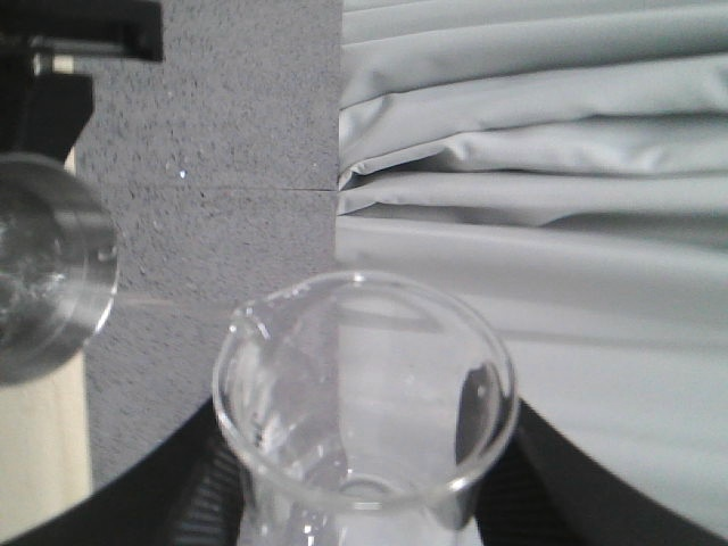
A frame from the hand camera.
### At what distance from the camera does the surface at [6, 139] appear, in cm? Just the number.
12.6

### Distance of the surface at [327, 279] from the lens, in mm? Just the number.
104

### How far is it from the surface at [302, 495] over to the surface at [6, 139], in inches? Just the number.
4.2

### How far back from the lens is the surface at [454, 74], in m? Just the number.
0.543

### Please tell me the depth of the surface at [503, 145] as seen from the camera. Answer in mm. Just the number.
503

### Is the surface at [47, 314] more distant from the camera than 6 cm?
yes

